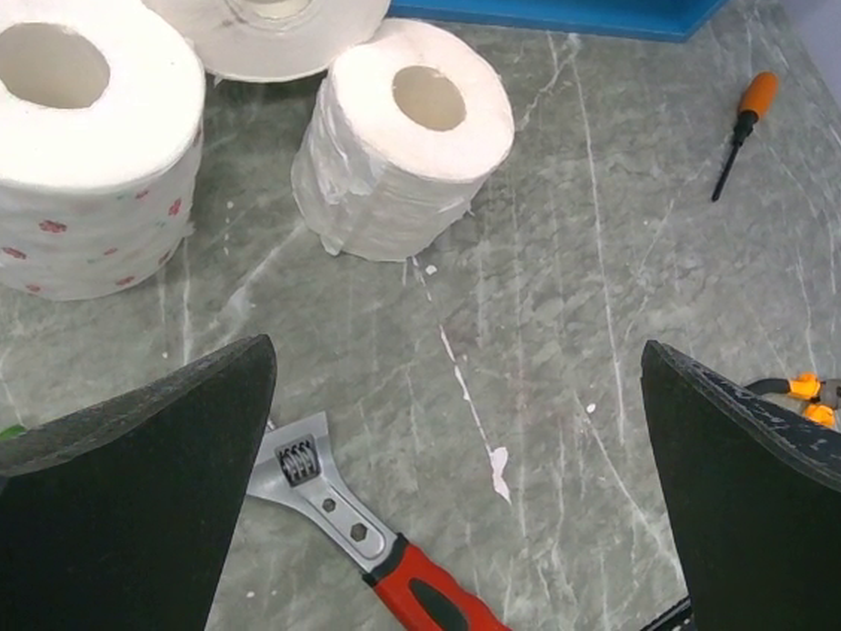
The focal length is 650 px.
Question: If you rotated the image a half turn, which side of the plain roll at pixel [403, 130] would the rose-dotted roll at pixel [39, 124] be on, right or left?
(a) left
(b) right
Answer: (b) right

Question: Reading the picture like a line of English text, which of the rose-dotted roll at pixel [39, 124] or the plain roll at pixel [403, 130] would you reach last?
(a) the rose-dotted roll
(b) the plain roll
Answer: (b) the plain roll

